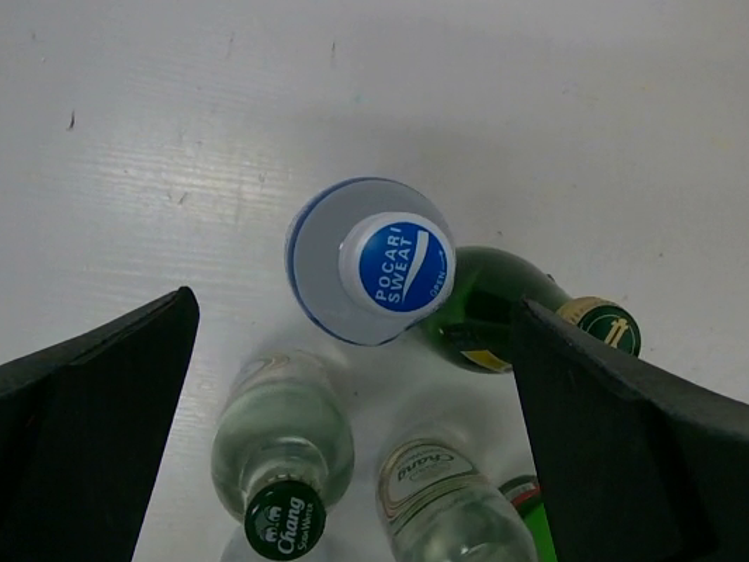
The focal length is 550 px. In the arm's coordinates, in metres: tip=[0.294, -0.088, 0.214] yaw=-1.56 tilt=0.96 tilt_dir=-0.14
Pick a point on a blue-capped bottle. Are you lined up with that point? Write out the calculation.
Blue-capped bottle: at (370, 259)
Going straight down, the gripper lands at: (347, 306)
Error right in the image ≈ 0.004 m
Error up in the image ≈ 0.013 m
Image right, in the arm's axes = (cos(yaw), sin(yaw)) = (cos(-1.56), sin(-1.56)) = (0.011, -1.000)
Image up, in the arm's axes = (-sin(yaw), cos(yaw)) = (1.000, 0.011)
Move = error right × image right + error up × image up = 0.004 × (0.011, -1.000) + 0.013 × (1.000, 0.011) = (0.013, -0.004) m
New position = tip + move = (0.294, -0.088) + (0.013, -0.004) = (0.307, -0.092) m
Distance to move = √(0.013² + (-0.004)²) = 0.014 m
Lined up (within 0.02 m)? 0.014 < 0.02, so yes
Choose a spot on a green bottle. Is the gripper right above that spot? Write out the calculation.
Green bottle: at (470, 329)
Going straight down, the gripper lands at: (347, 306)
Error right in the image ≈ 0.069 m
Error up in the image ≈ -0.015 m
Image right, in the arm's axes = (cos(yaw), sin(yaw)) = (cos(-1.56), sin(-1.56)) = (0.011, -1.000)
Image up, in the arm's axes = (-sin(yaw), cos(yaw)) = (1.000, 0.011)
Move = error right × image right + error up × image up = 0.069 × (0.011, -1.000) + (-0.015) × (1.000, 0.011) = (-0.014, -0.069) m
New position = tip + move = (0.294, -0.088) + (-0.014, -0.069) = (0.280, -0.157) m
Distance to move = √((-0.014)² + (-0.069)²) = 0.070 m
Lined up (within 0.02 m)? 0.070 ≥ 0.02, so no
